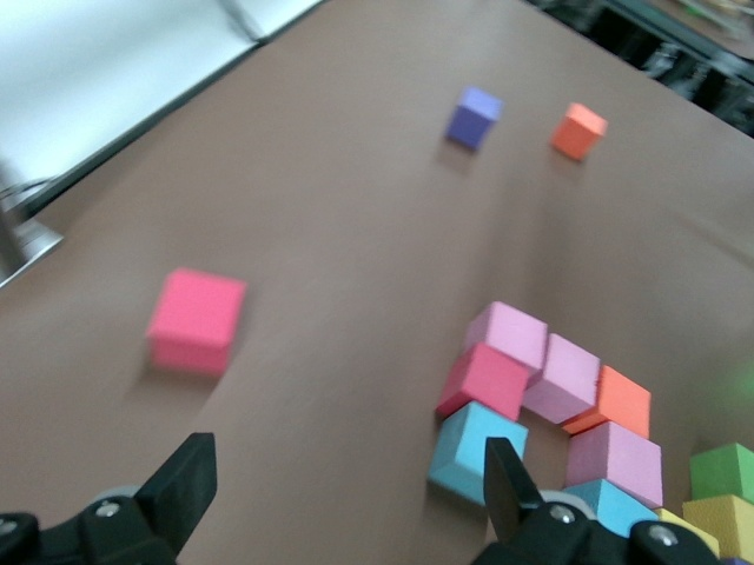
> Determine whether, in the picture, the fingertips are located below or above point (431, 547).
above
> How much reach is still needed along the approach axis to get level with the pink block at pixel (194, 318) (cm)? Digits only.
20.5
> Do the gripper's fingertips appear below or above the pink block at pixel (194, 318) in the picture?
below
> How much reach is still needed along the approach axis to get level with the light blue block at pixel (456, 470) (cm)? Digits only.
21.7
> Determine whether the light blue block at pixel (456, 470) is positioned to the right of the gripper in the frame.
yes
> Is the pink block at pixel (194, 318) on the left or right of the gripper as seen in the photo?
left
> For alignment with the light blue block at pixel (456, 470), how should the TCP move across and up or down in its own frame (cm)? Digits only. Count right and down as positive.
[7.5, 11.4]
